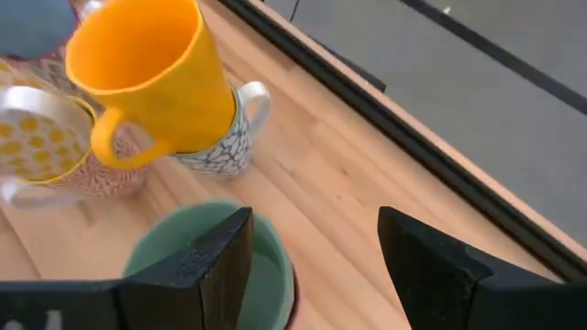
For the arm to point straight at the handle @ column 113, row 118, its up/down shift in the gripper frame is 0.8 inches up.
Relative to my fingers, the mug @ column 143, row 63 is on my left.
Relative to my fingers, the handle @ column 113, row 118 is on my left.
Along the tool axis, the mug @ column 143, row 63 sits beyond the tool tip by 5.6 inches.
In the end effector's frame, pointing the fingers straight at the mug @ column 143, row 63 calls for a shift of 4.8 inches left and 2.0 inches up.
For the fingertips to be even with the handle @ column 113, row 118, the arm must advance 3.3 inches.
